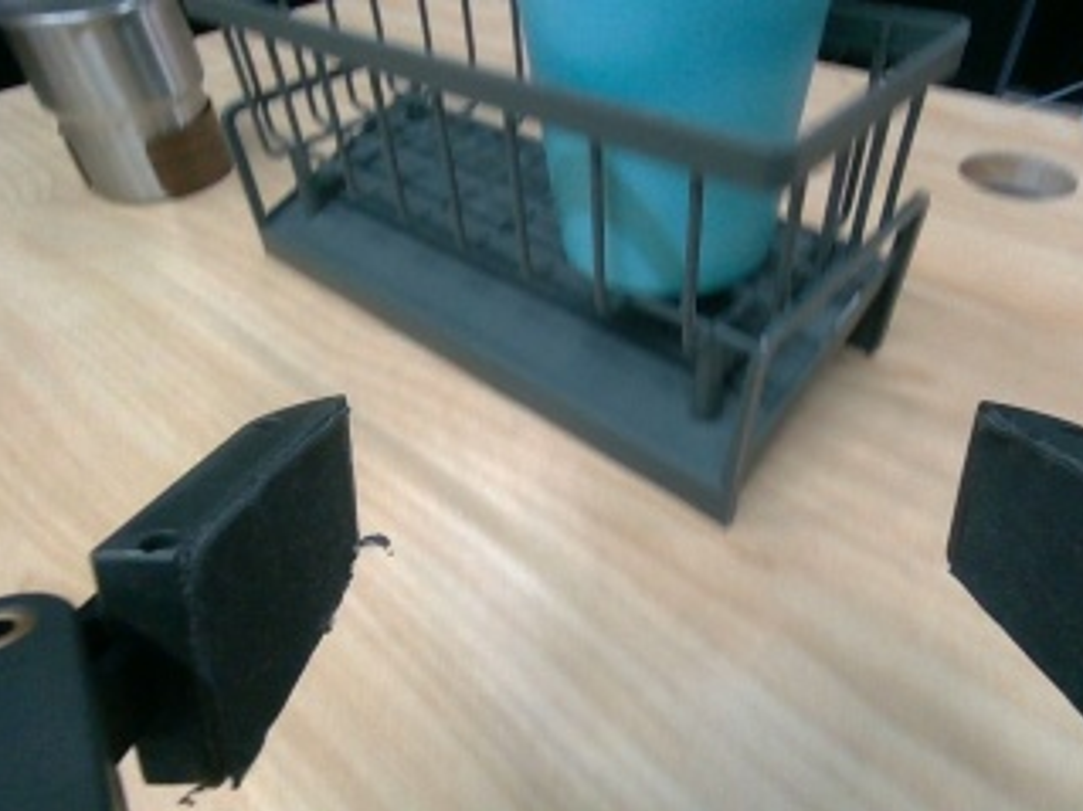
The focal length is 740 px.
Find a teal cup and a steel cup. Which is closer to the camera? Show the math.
Teal cup: pixel (677, 55), depth ≈ 15.0 cm
Steel cup: pixel (117, 93), depth ≈ 31.8 cm
Depths: 15.0 < 31.8
Closer: teal cup
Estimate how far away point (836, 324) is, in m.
0.210
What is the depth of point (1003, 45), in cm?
140.6
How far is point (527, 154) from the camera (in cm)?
28.9
